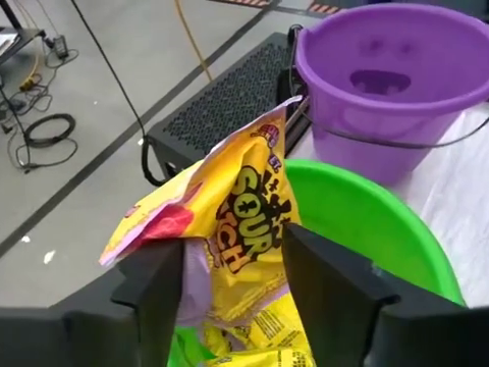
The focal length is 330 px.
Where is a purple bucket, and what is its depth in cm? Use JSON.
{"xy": [401, 62], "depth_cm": 35.9}
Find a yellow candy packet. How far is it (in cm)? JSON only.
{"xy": [225, 203], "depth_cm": 10.3}
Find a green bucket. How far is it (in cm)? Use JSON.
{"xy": [352, 212], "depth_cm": 22.3}
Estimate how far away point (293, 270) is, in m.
0.095
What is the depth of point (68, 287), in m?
1.330
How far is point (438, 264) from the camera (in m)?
0.170
